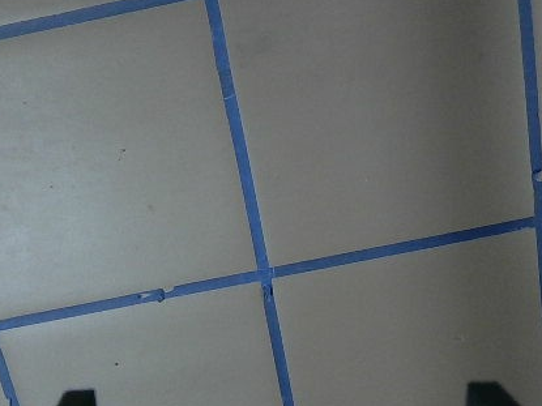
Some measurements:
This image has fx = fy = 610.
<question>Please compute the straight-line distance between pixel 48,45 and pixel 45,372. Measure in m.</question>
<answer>0.289 meters</answer>
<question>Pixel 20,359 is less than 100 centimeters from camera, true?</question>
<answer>yep</answer>
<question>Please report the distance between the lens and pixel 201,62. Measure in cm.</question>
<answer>47.6 centimeters</answer>
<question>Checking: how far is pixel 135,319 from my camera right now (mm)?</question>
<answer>532 millimeters</answer>
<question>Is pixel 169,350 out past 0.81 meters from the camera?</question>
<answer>nope</answer>
